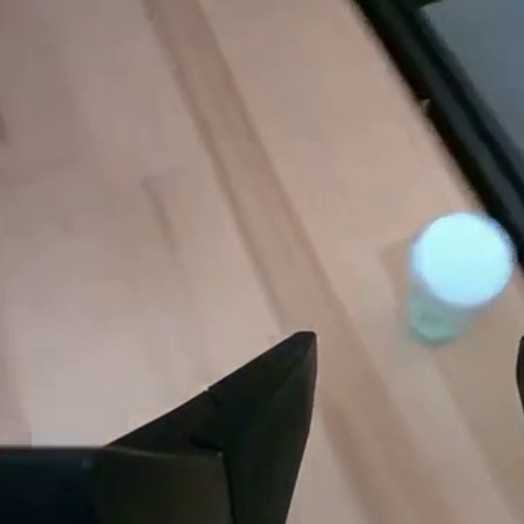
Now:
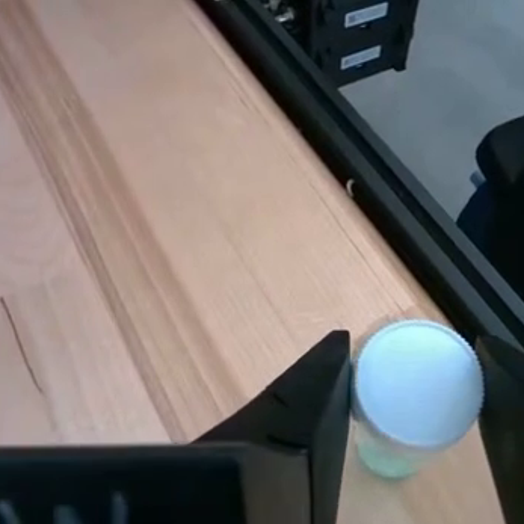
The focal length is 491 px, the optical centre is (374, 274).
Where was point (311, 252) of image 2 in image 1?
[387, 162]
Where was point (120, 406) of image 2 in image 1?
[231, 267]
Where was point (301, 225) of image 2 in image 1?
[380, 138]
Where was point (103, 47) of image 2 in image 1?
out of view
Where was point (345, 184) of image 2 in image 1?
[421, 104]
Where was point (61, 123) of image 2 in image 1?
[187, 34]
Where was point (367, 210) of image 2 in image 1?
[439, 129]
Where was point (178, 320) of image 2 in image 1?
[276, 208]
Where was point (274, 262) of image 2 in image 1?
[354, 167]
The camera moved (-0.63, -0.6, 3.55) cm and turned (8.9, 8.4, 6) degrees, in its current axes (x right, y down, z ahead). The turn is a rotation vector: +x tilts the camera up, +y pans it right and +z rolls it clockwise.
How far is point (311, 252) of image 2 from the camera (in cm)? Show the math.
Match in image 1: (387, 162)
Lens distortion: small
Without the rotation = (387, 162) rotated by (-8.9, -8.4, -6) degrees = (308, 243)
Disparity in y = 243 − 252 = -9 px, too small to triangulate
Depth by eye ≈ 18.6 cm
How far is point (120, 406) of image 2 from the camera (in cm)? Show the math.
Match in image 1: (231, 267)
Lens distortion: small
Without the rotation = (231, 267) rotated by (-8.9, -8.4, -6) degrees = (151, 366)
Disparity in y = 366 − 406 = -40 px
Pixels from centre = 366 − 274 = 92 px
Depth = (focal length × move down − pixels from centre × move ahead) ÷ disparity = (491 × (-0.6) − 92 × 3.55) ÷ (-40) = (-294.6 − 326.6) ÷ (-40) = -621.2 ÷ (-40) = 15.5 cm
